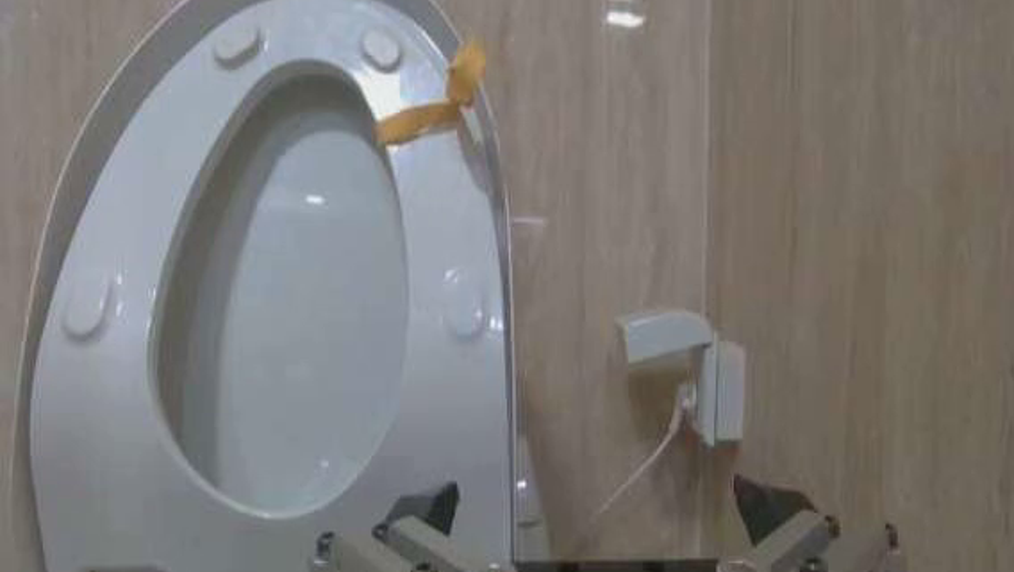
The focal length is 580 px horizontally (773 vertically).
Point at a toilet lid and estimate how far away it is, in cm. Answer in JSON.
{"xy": [275, 353], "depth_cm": 52.4}
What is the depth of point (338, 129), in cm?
55.4
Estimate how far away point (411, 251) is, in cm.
48.7
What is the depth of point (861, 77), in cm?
51.6
